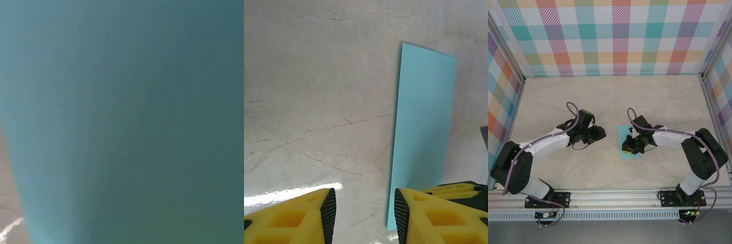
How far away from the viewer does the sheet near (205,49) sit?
7.5cm.

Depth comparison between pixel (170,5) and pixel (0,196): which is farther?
Pixel (0,196).

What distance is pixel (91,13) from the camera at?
8.2cm.

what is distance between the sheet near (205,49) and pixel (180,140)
1.8cm.

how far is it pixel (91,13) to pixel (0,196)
6.0cm.

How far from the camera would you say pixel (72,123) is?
9.4cm.

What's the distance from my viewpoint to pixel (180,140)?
8.5cm.

